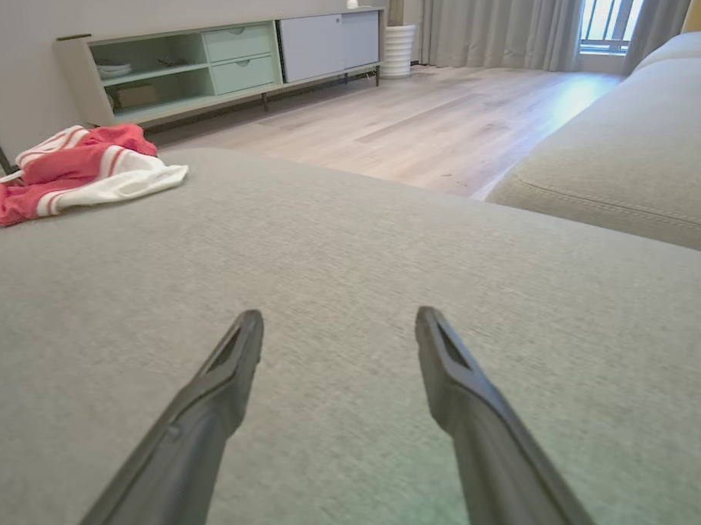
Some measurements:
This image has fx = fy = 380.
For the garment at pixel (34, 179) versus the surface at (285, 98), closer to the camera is the garment at pixel (34, 179).
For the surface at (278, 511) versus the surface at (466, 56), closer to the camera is the surface at (278, 511).
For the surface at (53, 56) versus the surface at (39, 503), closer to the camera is the surface at (39, 503).
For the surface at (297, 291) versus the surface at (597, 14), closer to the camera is the surface at (297, 291).
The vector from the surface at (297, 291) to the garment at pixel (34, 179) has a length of 312mm.
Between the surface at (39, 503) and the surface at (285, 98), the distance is 2912mm.
